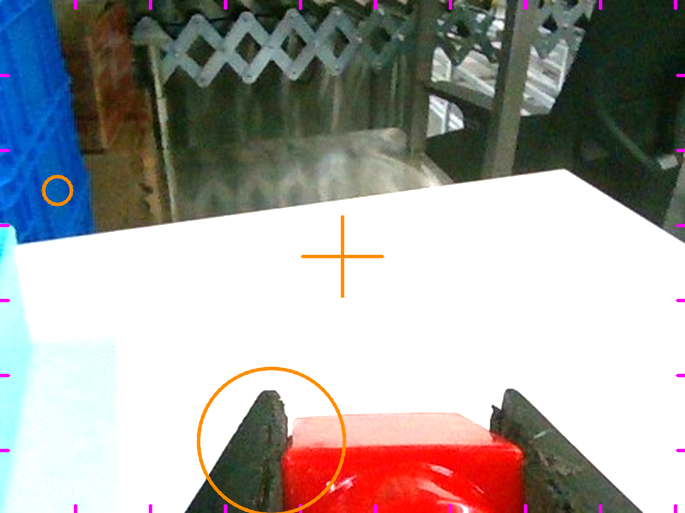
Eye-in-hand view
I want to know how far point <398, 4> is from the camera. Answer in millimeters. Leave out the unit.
1718
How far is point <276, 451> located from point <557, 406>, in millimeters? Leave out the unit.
450
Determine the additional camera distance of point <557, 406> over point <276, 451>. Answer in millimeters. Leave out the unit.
410
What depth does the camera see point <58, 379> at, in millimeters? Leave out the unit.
494
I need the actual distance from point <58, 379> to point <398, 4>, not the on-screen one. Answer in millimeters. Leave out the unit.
1466
